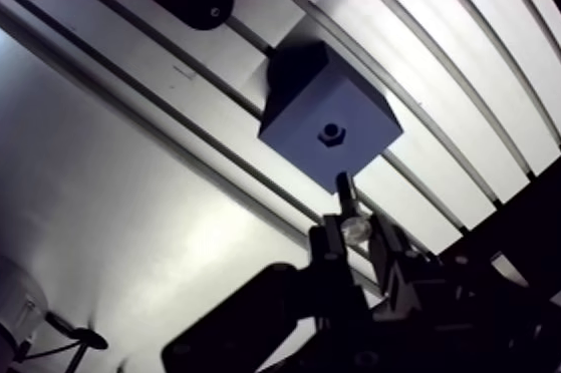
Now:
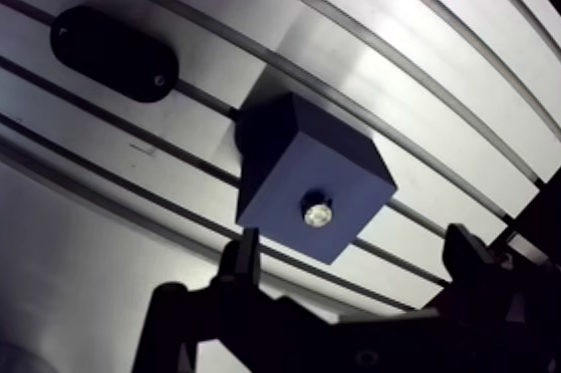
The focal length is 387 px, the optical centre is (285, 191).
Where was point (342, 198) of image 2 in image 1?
[353, 136]
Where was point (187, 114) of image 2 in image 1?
[230, 47]
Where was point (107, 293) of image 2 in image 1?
[115, 208]
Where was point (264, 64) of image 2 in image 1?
[304, 13]
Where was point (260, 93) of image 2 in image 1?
[296, 38]
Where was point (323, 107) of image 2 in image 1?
[348, 60]
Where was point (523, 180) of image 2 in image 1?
[516, 169]
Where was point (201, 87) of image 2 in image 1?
[247, 25]
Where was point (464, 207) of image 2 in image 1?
[458, 181]
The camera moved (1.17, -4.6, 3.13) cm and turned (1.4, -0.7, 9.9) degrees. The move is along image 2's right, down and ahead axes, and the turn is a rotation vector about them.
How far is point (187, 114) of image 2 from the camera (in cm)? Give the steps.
In image 1: (230, 47)
Lens distortion: too large to triangulate
Depth ≈ 27.4 cm
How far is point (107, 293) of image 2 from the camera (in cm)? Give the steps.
In image 1: (115, 208)
Lens distortion: too large to triangulate
Depth ≈ 35.9 cm
